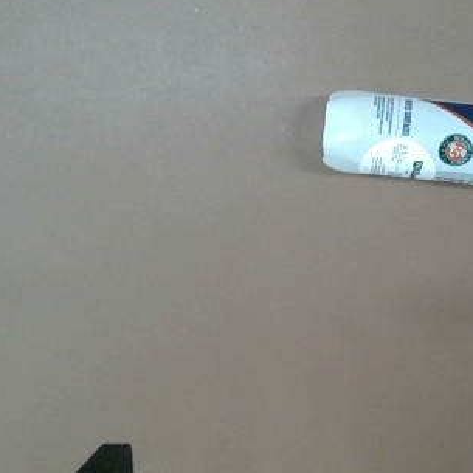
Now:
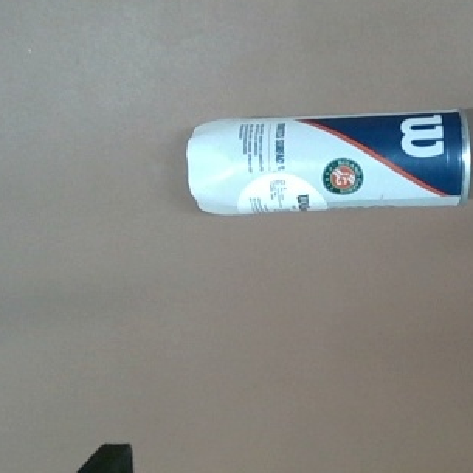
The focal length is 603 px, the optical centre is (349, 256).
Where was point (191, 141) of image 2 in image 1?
[330, 103]
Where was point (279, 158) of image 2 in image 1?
[406, 127]
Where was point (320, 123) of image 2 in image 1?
[441, 104]
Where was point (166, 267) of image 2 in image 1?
[272, 215]
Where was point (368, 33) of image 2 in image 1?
out of view
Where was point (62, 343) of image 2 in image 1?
[164, 271]
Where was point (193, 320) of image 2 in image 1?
[286, 266]
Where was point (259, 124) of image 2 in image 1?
[390, 98]
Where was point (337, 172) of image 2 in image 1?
[452, 146]
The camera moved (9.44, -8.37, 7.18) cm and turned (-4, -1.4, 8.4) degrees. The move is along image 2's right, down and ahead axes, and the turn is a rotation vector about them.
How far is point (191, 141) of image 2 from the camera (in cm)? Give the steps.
Same point in image 1: (330, 103)
Lens distortion: small
Without the rotation = (330, 103) rotated by (4, 1.4, -8.4) degrees = (319, 61)
Parallax in x = 319 - 191 = 128 px
Pixels from centre = 319 - 349 = -30 px
Depth = (focal length * move right - pixels from centre * move ahead) / parallax = (603 * 9.44 - (-30) * 7.18) / 128 = (5692.32 - (-215.4)) / 128 = 5907.72 / 128 = 46.2 cm
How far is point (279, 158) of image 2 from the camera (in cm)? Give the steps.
Same point in image 1: (406, 127)
Lens distortion: small
Without the rotation = (406, 127) rotated by (4, 1.4, -8.4) degrees = (399, 74)
Parallax in x = 399 - 279 = 120 px
Pixels from centre = 399 - 349 = 50 px
Depth = (focal length * move right - pixels from centre * move ahead) / parallax = (603 * 9.44 - 50 * 7.18) / 120 = (5692.32 - 359) / 120 = 5333.32 / 120 = 44.4 cm
